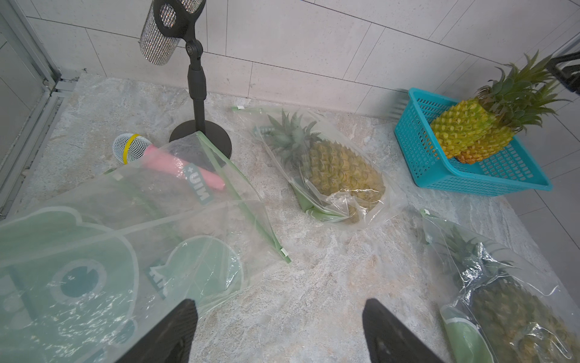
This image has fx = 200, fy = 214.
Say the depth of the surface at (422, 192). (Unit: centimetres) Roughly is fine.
51 cm.
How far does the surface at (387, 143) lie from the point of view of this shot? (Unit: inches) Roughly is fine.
22 in.
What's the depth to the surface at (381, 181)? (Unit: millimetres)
335 mm.
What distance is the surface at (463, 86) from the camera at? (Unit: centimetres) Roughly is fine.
59 cm.
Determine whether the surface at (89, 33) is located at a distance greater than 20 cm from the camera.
Yep.
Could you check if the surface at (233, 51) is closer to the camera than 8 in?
Nope.
